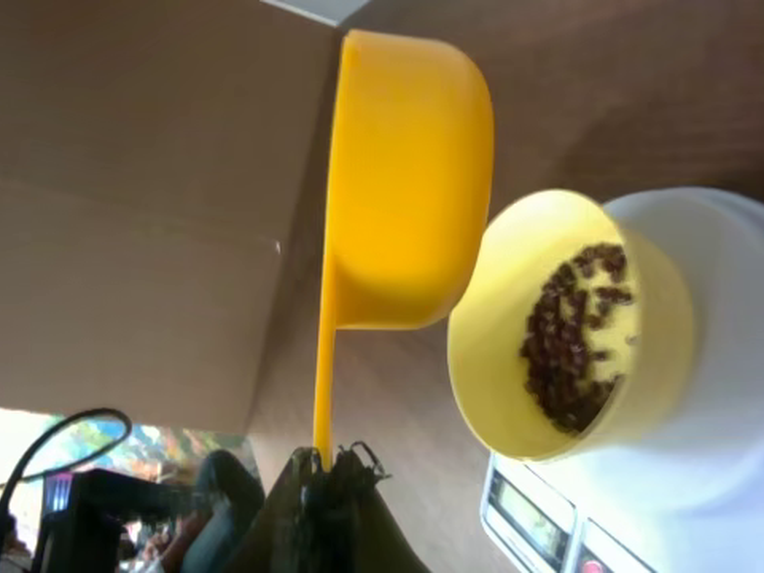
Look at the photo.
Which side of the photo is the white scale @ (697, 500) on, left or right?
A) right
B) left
A
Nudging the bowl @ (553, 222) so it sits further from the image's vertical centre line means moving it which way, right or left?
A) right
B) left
A
